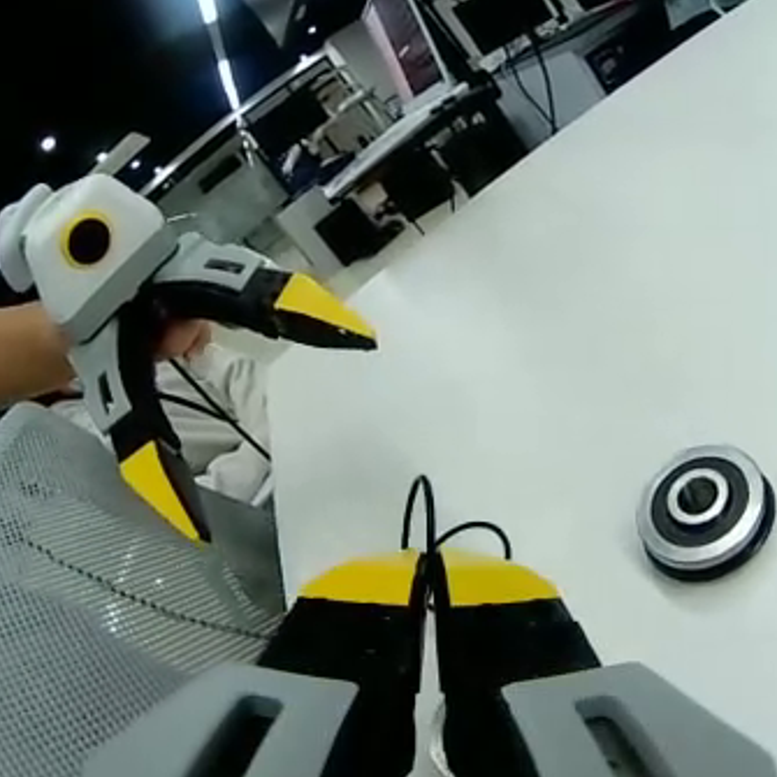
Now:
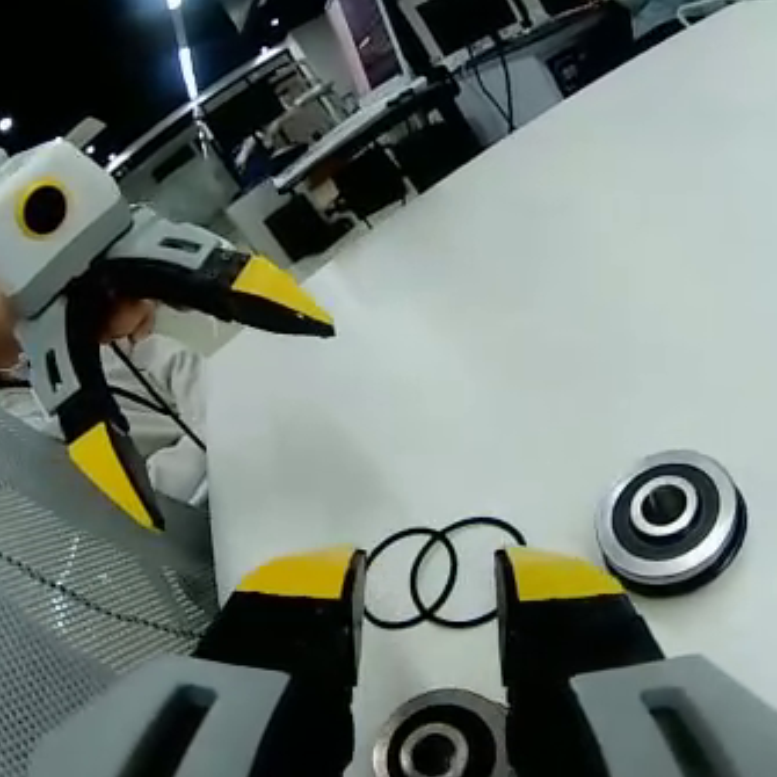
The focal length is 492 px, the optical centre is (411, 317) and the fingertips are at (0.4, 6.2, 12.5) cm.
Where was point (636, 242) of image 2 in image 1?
[672, 245]
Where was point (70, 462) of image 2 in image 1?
[122, 480]
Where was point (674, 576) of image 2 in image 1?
[705, 562]
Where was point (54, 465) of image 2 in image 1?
[113, 476]
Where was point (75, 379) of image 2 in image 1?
[126, 400]
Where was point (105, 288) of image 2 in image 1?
[157, 309]
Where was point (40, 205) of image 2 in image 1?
[84, 237]
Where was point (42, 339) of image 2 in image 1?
[95, 363]
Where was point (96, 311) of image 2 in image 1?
[148, 332]
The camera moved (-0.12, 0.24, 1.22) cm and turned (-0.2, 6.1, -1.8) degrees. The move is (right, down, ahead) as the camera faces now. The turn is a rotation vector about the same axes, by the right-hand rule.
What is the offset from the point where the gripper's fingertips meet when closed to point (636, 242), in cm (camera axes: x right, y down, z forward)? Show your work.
Match in image 1: (672, 245)
Lens distortion: too large to triangulate
Estimated depth: about 25.7 cm
Right of the camera: about 12.9 cm
Down from the camera: about -4.3 cm
Offset = (right, down, depth) - fingertips = (12.9, -4.3, 25.7) - (0.4, 6.2, 12.5) = (12.5, -10.5, 13.2) cm
Between the fingers? no
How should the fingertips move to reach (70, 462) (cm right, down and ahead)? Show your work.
Match in image 1: (122, 480)
Lens distortion: too large to triangulate
Estimated depth: about 22.9 cm
Right of the camera: about -20.0 cm
Down from the camera: about 8.6 cm
Offset = (right, down, depth) - fingertips = (-20.0, 8.6, 22.9) - (0.4, 6.2, 12.5) = (-20.4, 2.4, 10.4) cm
Between the fingers? no
